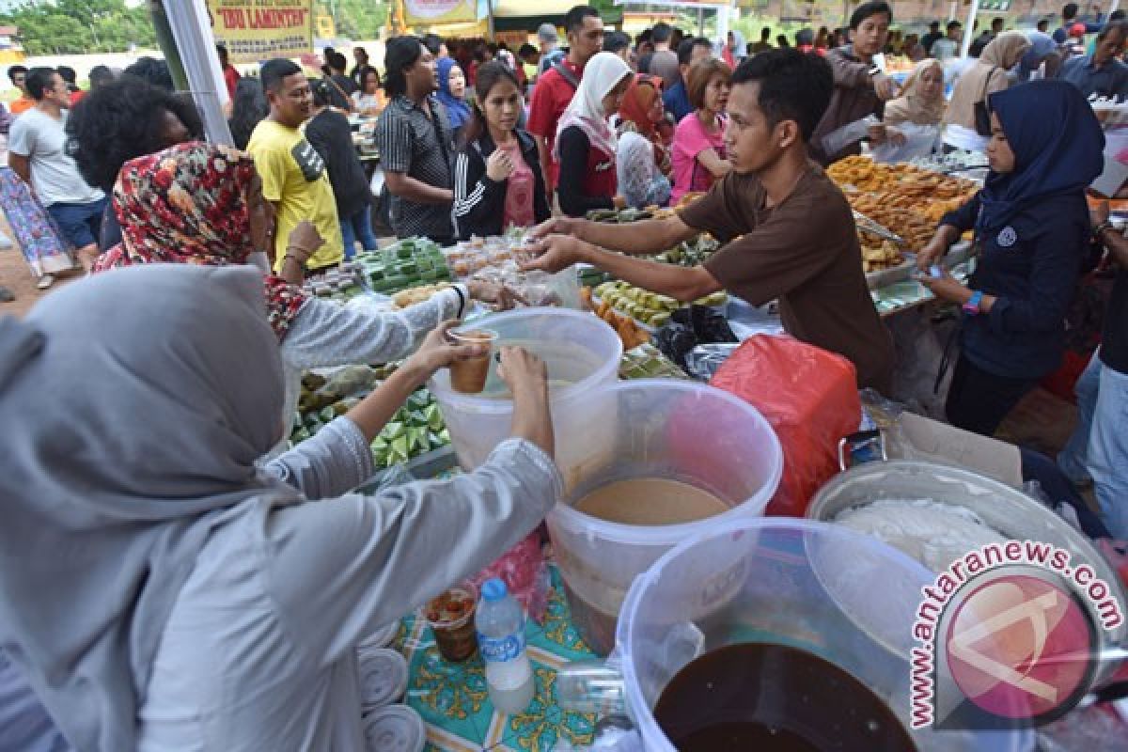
Width-wise, the black plastic bag at (x=692, y=332) comes in at 20 cm.
The estimated width of the plastic water bottle at (x=503, y=649) is 6 cm.
The camera is separated from the plastic cup at (x=455, y=621) by 103 cm.
Physically, the clear plastic container at (x=650, y=451) is about 41 cm in length.
Of the plastic water bottle at (x=503, y=649) and the black plastic bag at (x=692, y=332), the one farther from the camera is the black plastic bag.
